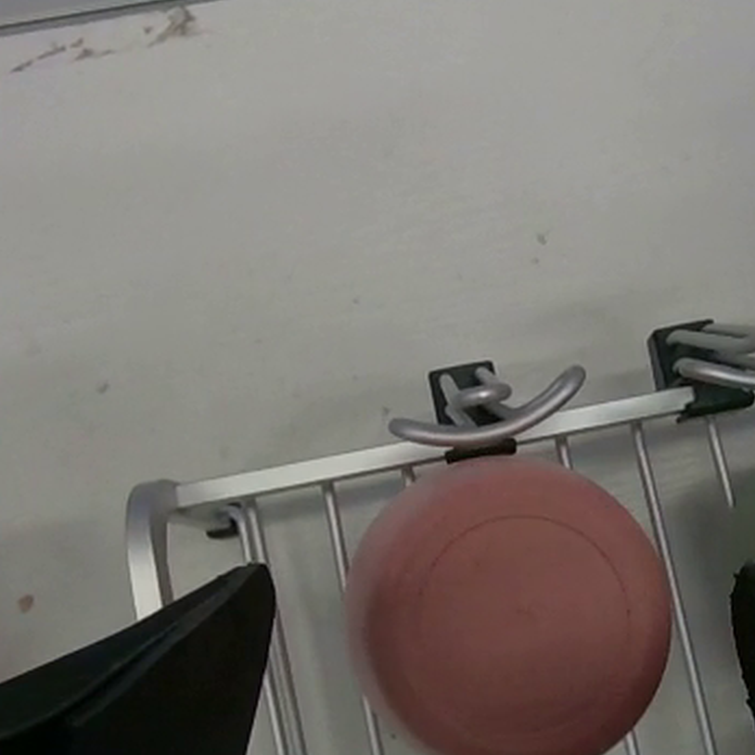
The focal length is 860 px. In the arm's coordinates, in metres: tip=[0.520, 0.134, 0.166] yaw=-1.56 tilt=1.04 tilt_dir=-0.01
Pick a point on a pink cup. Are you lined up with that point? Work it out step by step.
Pink cup: pixel (510, 623)
Going straight down, the gripper lands at: (497, 569)
Offset right in the image ≈ 0.003 m
Offset up in the image ≈ -0.009 m
Image right, in the arm's axes = (cos(yaw), sin(yaw)) = (cos(-1.56), sin(-1.56)) = (0.011, -1.000)
Image up, in the arm's axes = (-sin(yaw), cos(yaw)) = (1.000, 0.011)
Move = offset right × image right + offset up × image up = 0.003 × (0.011, -1.000) + (-0.009) × (1.000, 0.011) = (-0.009, -0.003) m
Target = tip + move = (0.520, 0.134) + (-0.009, -0.003) = (0.511, 0.131) m
Length of the move = √((-0.009)² + (-0.003)²) = 0.009 m
Lined up (within 0.02 m)? 0.009 < 0.02, so yes
